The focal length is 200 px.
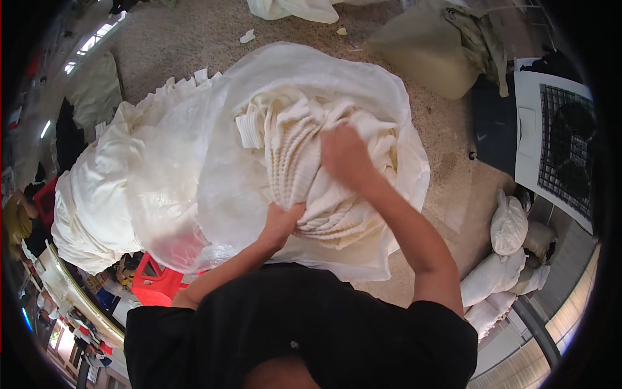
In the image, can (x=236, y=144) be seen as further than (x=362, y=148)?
Yes

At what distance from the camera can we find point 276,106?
398 mm

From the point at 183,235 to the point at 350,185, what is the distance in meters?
0.399

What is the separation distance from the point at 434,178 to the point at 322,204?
116.9cm

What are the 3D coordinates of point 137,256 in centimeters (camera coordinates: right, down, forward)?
(-120.3, 44.9, 100.3)

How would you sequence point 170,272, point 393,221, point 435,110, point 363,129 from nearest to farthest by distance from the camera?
point 393,221
point 363,129
point 170,272
point 435,110

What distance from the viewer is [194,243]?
42.0 centimetres

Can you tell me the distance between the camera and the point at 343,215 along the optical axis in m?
0.343

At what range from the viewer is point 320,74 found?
368 millimetres

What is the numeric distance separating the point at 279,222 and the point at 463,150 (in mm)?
1391

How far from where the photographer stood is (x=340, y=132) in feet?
1.027

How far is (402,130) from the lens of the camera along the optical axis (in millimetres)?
376

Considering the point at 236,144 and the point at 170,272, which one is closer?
the point at 236,144

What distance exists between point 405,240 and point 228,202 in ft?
1.269

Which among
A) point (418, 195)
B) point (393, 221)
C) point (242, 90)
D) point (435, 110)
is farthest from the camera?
point (435, 110)

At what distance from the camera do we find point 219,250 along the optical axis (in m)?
0.423

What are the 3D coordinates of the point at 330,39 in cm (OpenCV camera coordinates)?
(13.3, -77.6, 76.5)

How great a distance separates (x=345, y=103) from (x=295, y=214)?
0.845 feet

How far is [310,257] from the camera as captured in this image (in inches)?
19.38

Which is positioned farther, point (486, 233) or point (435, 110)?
point (486, 233)

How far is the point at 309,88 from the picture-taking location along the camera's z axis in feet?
1.268

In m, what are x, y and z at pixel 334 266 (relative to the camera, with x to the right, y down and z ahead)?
(0.076, 0.177, 0.461)

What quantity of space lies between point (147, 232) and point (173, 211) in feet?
0.295
